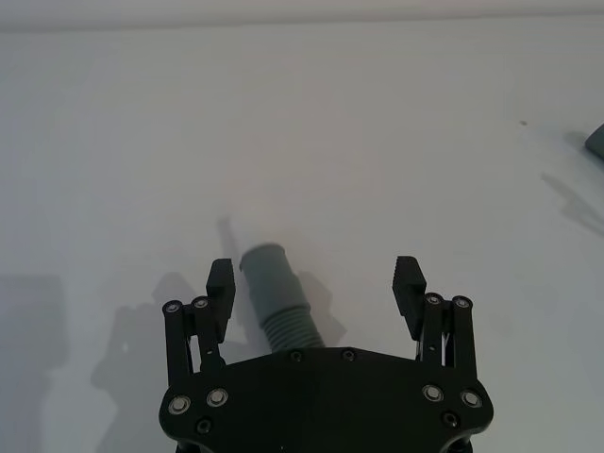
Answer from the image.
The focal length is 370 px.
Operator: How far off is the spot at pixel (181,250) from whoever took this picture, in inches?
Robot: approximately 7.9 in
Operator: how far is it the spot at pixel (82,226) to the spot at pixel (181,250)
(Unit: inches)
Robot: approximately 2.1 in
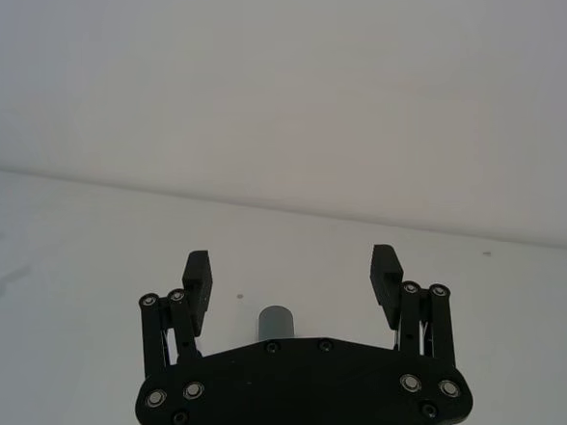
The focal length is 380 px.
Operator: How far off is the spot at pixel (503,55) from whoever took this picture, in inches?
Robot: approximately 12.9 in
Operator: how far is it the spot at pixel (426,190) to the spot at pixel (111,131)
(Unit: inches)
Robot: approximately 14.6 in
